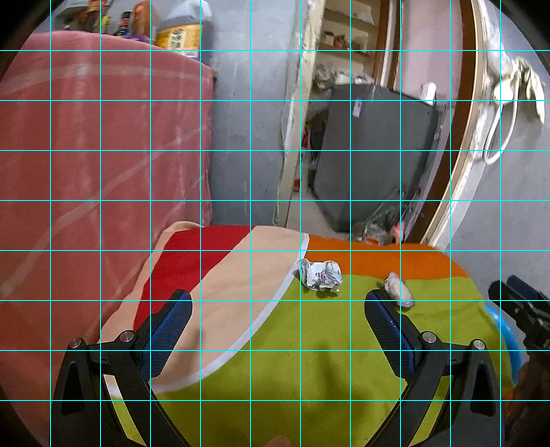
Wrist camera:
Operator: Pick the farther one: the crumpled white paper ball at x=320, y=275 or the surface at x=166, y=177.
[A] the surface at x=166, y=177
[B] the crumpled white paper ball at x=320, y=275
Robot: A
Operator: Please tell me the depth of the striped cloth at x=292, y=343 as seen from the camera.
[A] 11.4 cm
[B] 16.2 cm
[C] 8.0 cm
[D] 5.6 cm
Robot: B
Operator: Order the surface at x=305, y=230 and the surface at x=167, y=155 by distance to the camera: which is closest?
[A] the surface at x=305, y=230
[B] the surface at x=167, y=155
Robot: B
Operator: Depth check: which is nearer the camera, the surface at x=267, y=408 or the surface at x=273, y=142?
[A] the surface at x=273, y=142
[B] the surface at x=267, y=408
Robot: B
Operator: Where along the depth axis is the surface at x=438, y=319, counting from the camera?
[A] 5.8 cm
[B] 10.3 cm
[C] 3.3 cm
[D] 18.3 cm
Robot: D
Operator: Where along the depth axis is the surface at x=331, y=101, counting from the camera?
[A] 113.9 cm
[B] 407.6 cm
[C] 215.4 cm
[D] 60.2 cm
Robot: A
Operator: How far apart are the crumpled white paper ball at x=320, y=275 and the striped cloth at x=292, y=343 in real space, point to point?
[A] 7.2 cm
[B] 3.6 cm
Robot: A
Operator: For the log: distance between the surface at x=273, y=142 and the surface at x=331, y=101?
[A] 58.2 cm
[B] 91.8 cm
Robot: B
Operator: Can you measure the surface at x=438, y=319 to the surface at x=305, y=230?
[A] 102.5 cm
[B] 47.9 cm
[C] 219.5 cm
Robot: A
